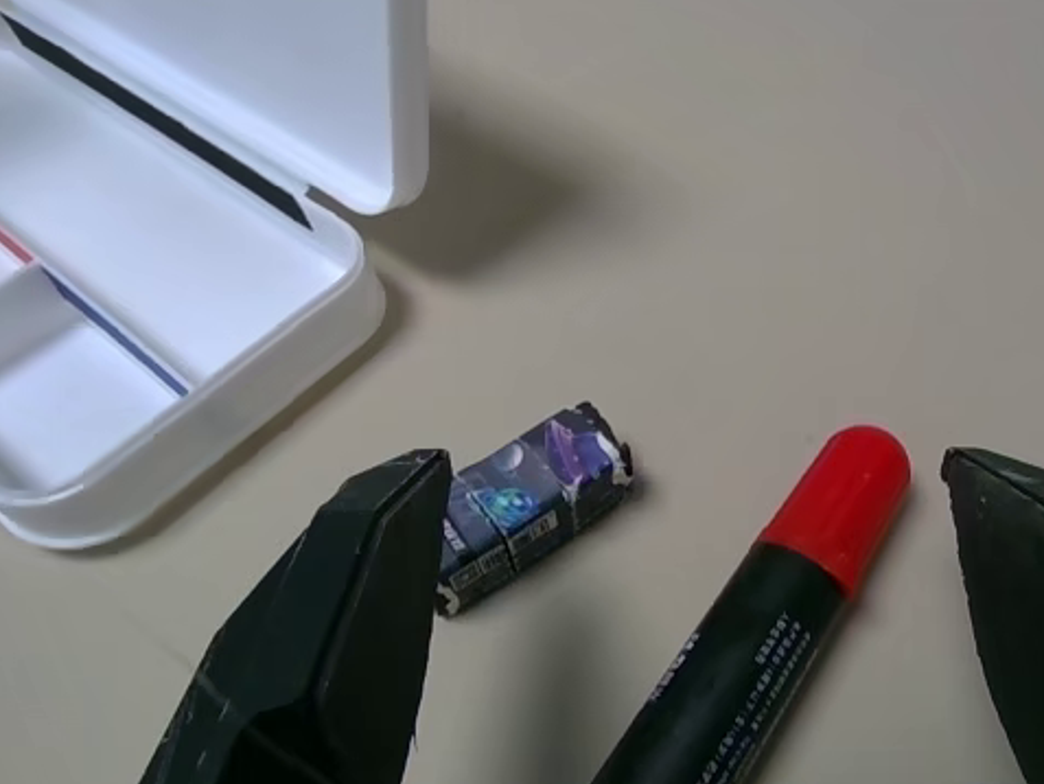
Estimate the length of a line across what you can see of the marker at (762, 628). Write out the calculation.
True span ≈ 1.7 cm
Edge pixels: (717, 598), (813, 662)
Apparent span = √((813 − 717)² + (662 − 598)²) = 115 px
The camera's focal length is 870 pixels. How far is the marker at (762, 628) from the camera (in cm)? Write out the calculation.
Distance = focal length × true span / apparent span = 870 × 1.7 / 115 = 12.9 cm
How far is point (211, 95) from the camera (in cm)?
20.5
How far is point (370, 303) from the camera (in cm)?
17.6
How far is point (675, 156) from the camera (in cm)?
21.3
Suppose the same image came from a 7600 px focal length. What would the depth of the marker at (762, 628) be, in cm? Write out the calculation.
Distance = focal length × true span / apparent span = 7600 × 1.7 / 115 = 112.3 cm
